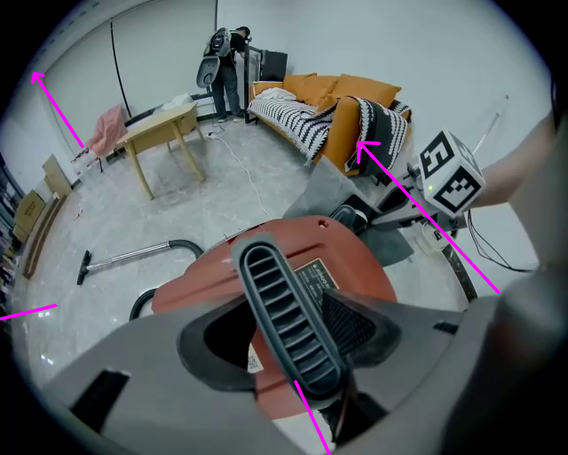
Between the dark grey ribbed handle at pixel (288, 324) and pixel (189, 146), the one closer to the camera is the dark grey ribbed handle at pixel (288, 324).
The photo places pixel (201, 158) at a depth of 40.2 in.
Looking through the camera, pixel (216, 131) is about 55.9 in away.
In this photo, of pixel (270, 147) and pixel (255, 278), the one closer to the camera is pixel (255, 278).
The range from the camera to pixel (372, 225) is 9.1 in.
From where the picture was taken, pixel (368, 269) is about 4.5 in away.
